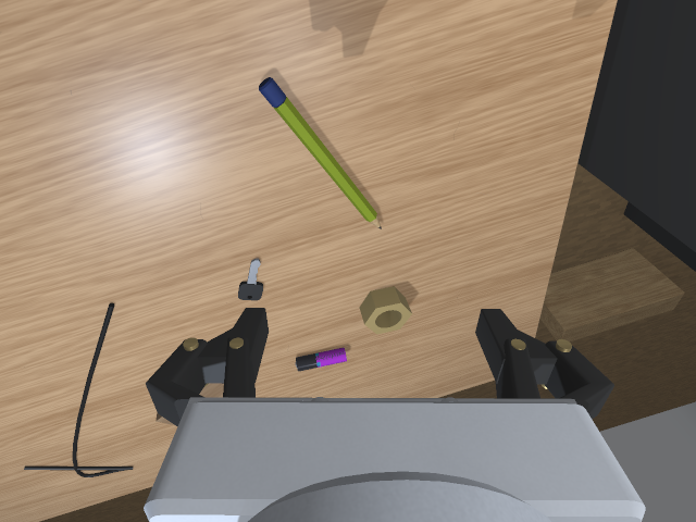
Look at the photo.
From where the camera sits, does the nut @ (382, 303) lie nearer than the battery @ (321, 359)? yes
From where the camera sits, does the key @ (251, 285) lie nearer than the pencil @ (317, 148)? no
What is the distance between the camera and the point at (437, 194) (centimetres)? 27.8 cm
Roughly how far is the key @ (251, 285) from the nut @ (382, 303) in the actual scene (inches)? 4.3 in
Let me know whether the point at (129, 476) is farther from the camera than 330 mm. yes
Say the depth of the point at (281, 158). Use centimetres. 23.4 cm
